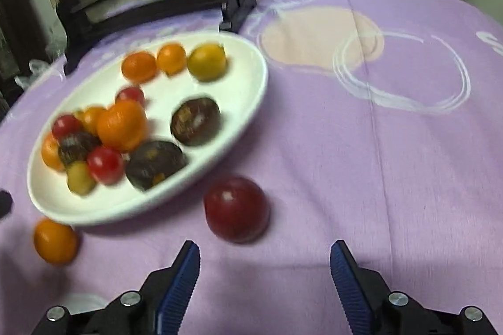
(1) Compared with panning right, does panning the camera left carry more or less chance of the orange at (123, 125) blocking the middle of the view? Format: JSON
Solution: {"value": "more"}
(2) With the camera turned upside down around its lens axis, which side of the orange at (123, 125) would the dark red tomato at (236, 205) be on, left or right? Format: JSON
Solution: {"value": "left"}
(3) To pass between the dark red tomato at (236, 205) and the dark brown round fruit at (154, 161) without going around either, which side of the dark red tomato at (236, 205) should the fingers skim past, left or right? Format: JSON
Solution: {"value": "left"}
